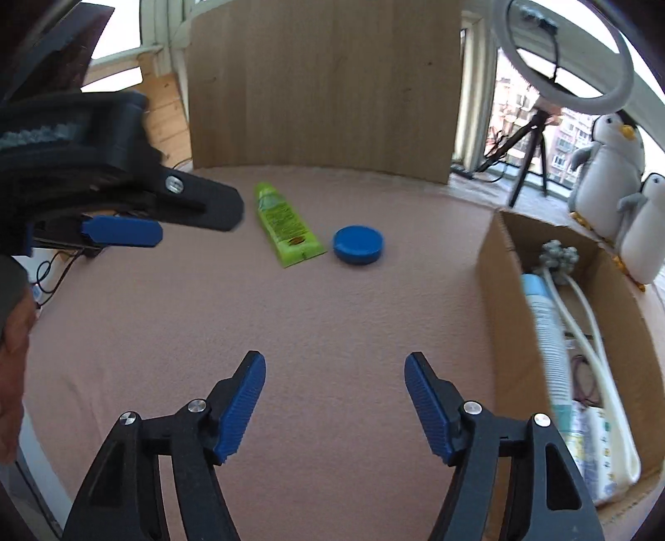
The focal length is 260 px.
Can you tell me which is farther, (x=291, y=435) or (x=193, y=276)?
(x=193, y=276)

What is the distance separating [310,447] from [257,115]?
0.509 m

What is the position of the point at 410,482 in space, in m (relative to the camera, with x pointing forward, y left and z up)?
(0.114, -0.045, -0.113)

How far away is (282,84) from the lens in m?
0.341

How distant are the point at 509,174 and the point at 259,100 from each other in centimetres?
51.7

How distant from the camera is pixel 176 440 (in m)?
0.054

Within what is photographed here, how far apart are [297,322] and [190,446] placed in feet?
0.477

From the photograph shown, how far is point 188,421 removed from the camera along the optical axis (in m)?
0.062

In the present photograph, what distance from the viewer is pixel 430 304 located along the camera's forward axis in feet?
0.671

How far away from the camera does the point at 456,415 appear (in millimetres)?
68

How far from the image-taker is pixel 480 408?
0.070 m

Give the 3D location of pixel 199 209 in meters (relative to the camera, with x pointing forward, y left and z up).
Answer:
(0.096, 0.057, 0.034)

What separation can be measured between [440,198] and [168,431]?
385 millimetres

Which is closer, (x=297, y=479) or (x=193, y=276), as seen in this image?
(x=297, y=479)

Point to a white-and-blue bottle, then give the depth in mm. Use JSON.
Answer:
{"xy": [549, 333], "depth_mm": 131}

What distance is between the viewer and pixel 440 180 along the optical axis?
1.207ft

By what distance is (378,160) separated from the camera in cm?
38.3

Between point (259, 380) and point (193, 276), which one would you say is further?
point (193, 276)
